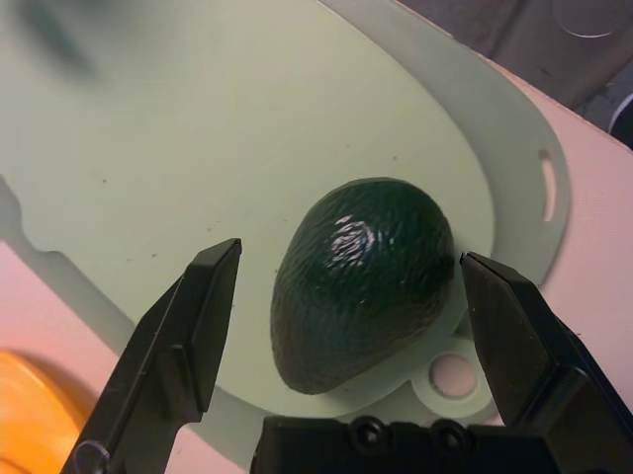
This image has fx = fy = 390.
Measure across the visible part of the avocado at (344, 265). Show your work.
Real size ≈ 5.7 cm
Opposite edges: (310, 209), (395, 351)
Apparent size = √((395 − 310)² + (351 − 209)²) = 165 px
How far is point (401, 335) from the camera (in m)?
0.127
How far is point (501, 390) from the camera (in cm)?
9.5
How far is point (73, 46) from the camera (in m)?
0.226
